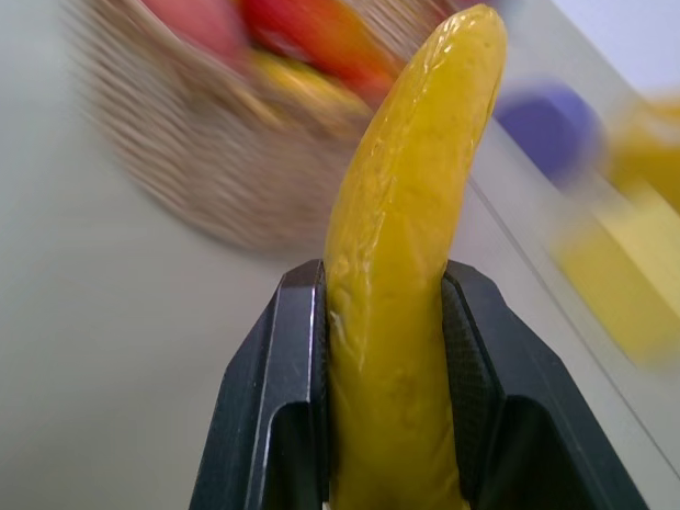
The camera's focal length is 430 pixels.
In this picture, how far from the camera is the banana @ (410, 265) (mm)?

75 mm, roughly.

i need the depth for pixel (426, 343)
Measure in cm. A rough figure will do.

About 7 cm from the camera.

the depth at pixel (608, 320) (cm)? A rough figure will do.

The depth is 30 cm.

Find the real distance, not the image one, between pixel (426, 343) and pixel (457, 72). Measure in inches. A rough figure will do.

Looks like 2 in.

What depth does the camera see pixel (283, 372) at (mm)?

60 mm, roughly.

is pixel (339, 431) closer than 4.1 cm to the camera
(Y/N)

N

